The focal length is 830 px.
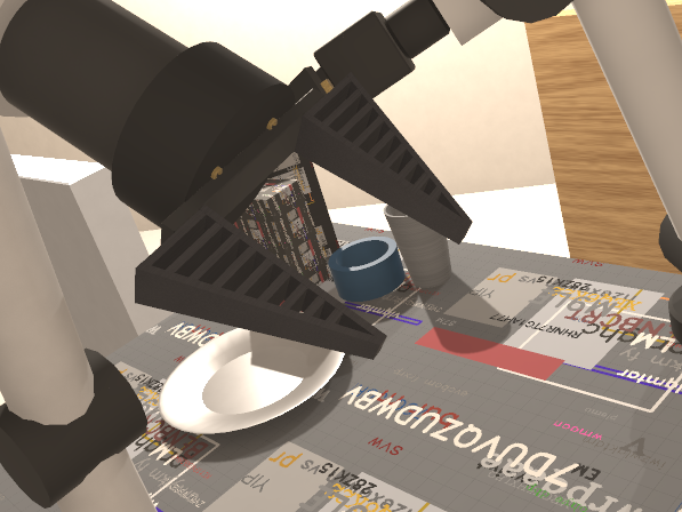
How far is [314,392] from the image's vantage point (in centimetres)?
92.8

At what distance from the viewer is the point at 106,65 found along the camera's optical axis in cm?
29.7

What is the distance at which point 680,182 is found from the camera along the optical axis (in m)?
0.750

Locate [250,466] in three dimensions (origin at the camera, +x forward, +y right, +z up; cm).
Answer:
(87.1, -9.5, -22.1)

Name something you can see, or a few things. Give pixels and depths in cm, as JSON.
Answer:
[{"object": "plate", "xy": [243, 382], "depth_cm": 101.9}, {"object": "cup", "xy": [420, 249], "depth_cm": 107.5}]

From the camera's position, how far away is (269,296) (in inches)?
10.76

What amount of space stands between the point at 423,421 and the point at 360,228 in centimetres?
54.4

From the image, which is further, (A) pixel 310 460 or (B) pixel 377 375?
(B) pixel 377 375

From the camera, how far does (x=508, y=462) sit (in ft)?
2.512

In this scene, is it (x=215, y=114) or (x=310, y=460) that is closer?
(x=215, y=114)

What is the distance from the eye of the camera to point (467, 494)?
2.441ft

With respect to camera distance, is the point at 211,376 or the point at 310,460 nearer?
the point at 310,460

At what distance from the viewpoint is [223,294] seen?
10.59 inches

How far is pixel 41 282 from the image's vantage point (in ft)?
1.920

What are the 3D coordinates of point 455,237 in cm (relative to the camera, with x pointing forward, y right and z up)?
(31.9, 4.4, 0.7)

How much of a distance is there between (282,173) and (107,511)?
0.647m

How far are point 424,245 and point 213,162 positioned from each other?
0.797 m

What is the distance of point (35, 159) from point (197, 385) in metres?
1.767
